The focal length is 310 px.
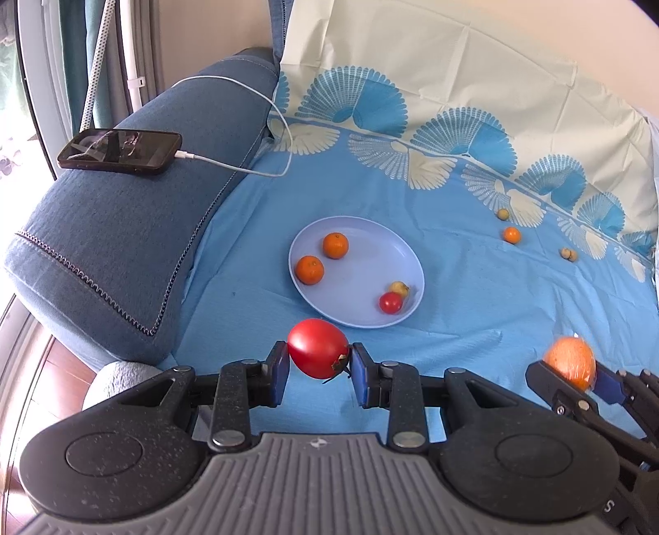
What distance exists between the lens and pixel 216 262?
41.3cm

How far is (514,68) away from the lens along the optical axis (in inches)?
19.04

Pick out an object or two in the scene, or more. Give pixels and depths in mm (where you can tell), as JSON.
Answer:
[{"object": "small red tomato", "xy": [390, 303], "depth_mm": 391}, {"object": "phone", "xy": [120, 150], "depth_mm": 278}, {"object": "pale blue plate", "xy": [363, 251], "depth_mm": 459}, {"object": "white cable", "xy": [247, 171]}]

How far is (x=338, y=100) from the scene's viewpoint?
613 mm

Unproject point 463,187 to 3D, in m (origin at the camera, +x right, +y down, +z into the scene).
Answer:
(0.327, -0.202, 0.629)

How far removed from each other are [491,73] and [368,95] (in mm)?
305

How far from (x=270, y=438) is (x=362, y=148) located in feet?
2.22

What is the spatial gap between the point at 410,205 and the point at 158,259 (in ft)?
1.46

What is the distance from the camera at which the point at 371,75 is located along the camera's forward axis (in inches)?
22.41

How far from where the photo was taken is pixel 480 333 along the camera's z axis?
1.283 feet

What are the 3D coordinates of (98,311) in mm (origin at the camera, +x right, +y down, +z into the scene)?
(-198, 32, 219)

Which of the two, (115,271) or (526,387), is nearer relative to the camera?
(115,271)

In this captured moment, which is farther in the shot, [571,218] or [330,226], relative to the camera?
[571,218]

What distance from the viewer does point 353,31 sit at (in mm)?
504

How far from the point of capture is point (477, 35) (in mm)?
456

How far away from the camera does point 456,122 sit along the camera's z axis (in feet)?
1.98

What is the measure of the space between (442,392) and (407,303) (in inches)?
12.85
